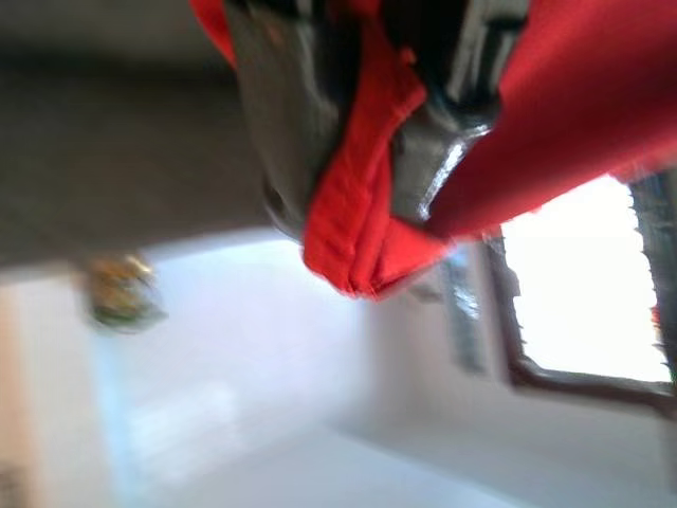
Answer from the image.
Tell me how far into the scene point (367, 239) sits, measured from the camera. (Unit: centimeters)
6.5
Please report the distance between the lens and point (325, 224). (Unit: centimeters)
6.5
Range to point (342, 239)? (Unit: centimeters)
6.6
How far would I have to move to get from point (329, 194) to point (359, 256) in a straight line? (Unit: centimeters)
1.2
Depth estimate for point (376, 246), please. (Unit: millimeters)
68
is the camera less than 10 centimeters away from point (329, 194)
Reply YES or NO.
YES
